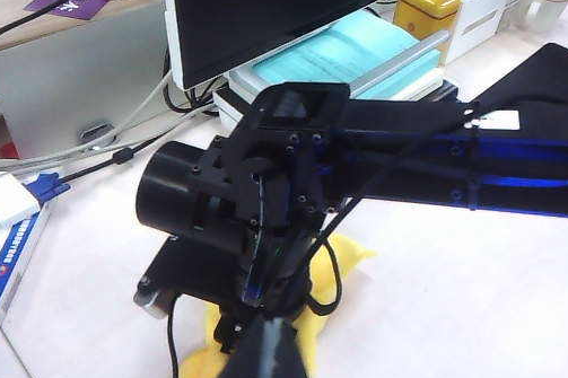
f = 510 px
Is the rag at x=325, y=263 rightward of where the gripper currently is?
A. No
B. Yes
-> B. Yes
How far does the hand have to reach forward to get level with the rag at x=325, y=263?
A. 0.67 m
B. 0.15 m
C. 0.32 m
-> C. 0.32 m
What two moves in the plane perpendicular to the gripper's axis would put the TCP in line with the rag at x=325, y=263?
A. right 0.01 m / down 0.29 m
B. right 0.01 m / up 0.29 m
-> A. right 0.01 m / down 0.29 m
